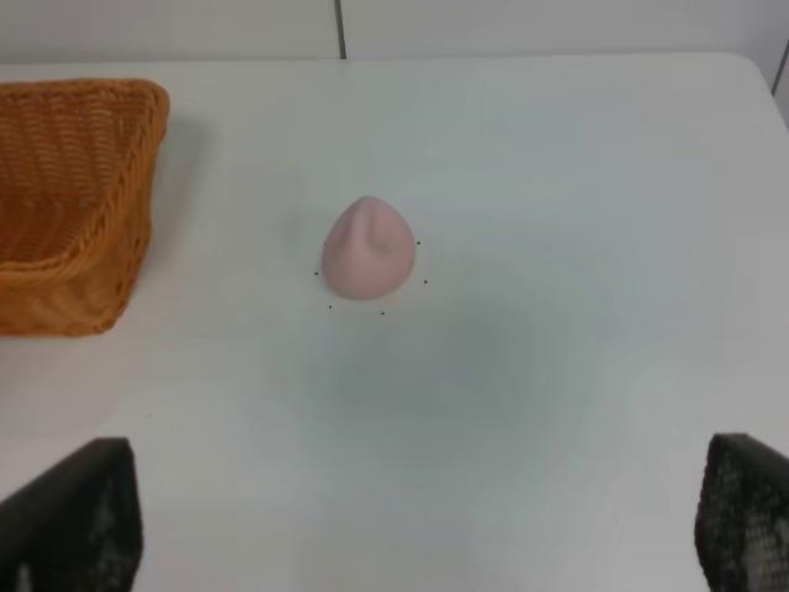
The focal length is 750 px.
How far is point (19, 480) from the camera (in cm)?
41.5
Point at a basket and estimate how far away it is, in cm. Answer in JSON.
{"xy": [68, 204], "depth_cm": 56.4}
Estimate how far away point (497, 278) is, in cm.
50.9
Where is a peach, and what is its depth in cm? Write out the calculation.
Location: (367, 247)
Edges: (334, 292), (400, 216)
Apparent size = sqrt((400 - 334)**2 + (292 - 216)**2) = 101 px
Physical size ~ 6.7 cm
Depth = focal length * physical size / apparent size = 750 * 6.7 / 101 = 49.8 cm
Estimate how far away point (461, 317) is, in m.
0.487
